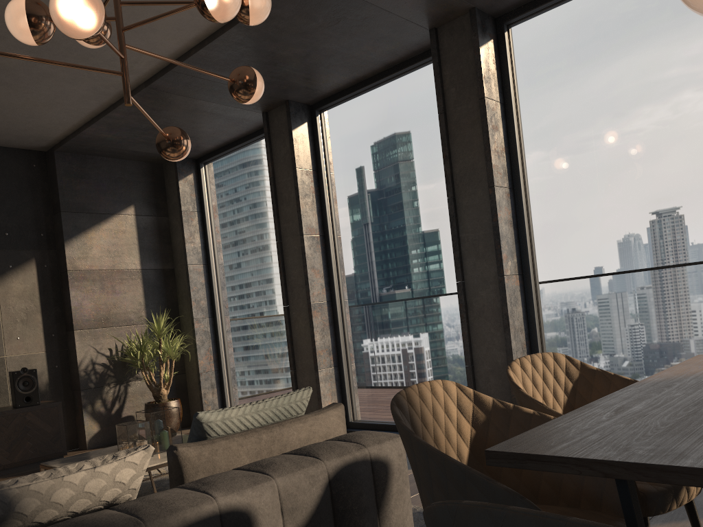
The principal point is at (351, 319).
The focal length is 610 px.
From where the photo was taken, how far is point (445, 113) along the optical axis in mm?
4286

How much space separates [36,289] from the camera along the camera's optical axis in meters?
6.02

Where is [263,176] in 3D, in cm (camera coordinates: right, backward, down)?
(-89, -614, -144)

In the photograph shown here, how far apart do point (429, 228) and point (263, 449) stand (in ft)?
10.0

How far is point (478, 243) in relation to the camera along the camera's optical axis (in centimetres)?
420

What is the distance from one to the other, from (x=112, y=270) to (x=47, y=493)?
17.3 ft

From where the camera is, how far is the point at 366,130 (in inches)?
203

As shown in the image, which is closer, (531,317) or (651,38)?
(651,38)

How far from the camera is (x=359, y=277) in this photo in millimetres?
5346

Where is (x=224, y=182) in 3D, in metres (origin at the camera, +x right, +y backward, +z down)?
(-1.38, -6.59, -1.48)

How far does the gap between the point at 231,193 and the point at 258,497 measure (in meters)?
5.20

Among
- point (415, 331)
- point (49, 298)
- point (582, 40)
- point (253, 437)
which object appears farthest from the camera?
point (49, 298)

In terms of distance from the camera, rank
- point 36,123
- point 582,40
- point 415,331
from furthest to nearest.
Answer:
point 36,123, point 415,331, point 582,40

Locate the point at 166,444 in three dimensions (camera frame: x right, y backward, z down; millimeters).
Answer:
(-1169, -3829, 796)

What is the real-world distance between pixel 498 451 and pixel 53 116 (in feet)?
17.9

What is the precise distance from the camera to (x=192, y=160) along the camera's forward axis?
22.4ft

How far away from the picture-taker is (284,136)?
216 inches

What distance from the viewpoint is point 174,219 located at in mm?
6839

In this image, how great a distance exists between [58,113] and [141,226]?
64.7 inches

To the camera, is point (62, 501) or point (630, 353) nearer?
point (62, 501)

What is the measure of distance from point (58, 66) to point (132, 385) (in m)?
3.29

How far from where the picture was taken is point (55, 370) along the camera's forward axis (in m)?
6.09

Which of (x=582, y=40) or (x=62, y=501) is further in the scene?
(x=582, y=40)
